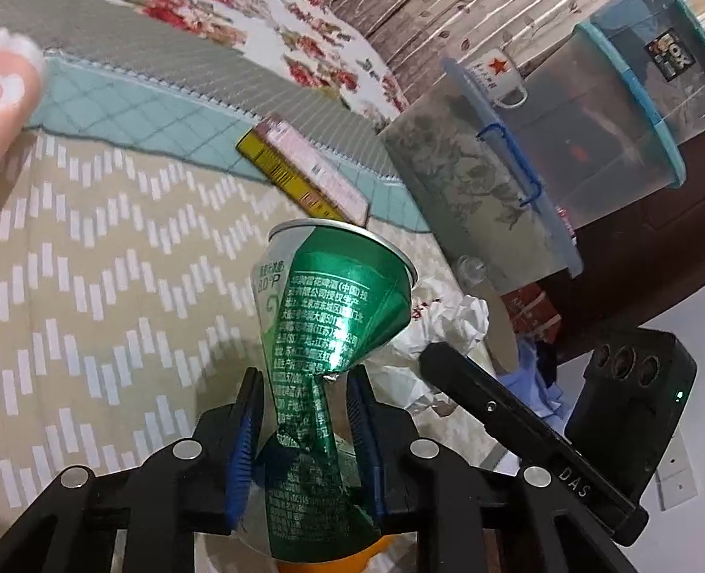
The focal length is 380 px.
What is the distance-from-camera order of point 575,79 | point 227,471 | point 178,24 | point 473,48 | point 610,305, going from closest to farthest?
1. point 227,471
2. point 178,24
3. point 575,79
4. point 473,48
5. point 610,305

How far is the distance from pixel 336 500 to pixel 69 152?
0.647ft

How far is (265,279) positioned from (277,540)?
3.08 inches

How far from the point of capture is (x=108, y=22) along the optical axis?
8.64 inches

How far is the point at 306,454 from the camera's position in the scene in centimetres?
9.4

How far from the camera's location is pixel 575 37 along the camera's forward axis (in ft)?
1.661

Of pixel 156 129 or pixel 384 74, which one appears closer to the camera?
pixel 156 129

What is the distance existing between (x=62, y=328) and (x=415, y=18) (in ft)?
4.861

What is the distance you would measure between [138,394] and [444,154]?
2.149 feet

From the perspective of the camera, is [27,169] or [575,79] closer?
[27,169]

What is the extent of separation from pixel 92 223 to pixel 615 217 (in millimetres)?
1649

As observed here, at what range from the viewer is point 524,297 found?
131.7 cm

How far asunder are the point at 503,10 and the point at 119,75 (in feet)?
4.358

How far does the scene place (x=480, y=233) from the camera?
2.197ft

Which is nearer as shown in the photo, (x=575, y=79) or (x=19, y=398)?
(x=19, y=398)

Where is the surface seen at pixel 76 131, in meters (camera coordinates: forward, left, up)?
(0.152, 0.148, 0.087)

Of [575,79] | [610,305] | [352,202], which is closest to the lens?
[352,202]

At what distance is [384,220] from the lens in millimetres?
418

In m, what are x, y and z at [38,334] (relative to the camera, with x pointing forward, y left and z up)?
(0.103, 0.115, -0.018)

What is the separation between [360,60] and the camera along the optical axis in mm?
1060

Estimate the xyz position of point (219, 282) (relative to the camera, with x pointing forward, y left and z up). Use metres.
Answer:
(0.190, 0.070, 0.002)

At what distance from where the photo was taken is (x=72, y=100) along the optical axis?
156 mm

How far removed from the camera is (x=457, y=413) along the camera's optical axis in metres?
0.336
